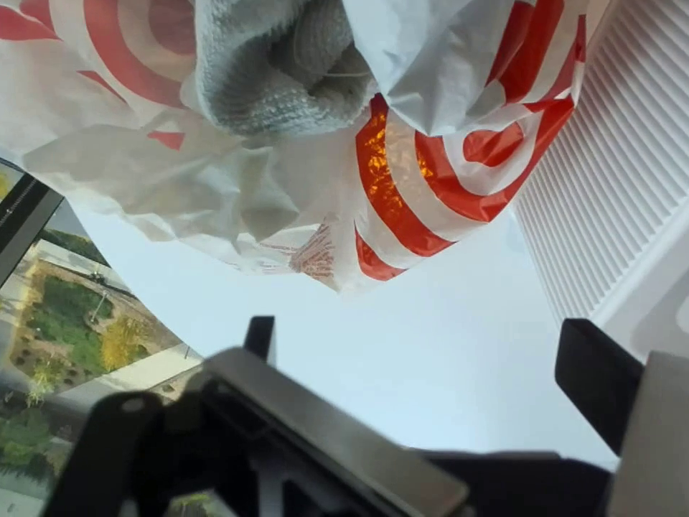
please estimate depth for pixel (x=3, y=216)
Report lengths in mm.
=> About 1048 millimeters
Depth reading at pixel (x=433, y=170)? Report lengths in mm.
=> About 397 millimeters
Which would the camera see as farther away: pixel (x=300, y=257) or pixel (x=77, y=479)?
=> Pixel (x=300, y=257)
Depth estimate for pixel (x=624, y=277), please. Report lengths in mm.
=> About 297 millimeters
